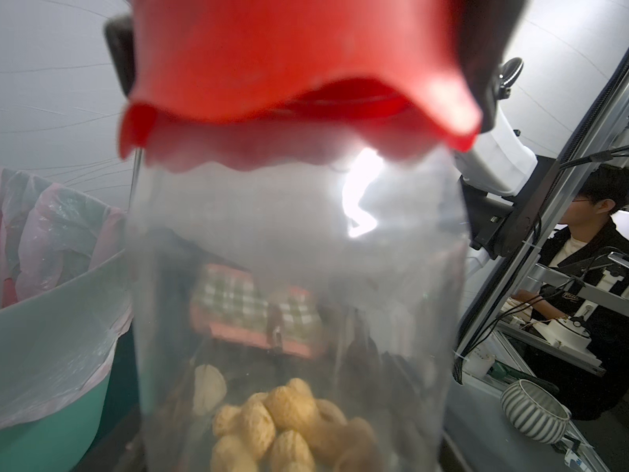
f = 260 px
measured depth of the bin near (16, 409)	5.4 inches
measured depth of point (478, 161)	12.1 inches
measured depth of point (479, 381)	28.6 inches
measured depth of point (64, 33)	18.3 inches
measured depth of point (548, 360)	42.5 inches
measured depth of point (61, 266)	9.9 inches
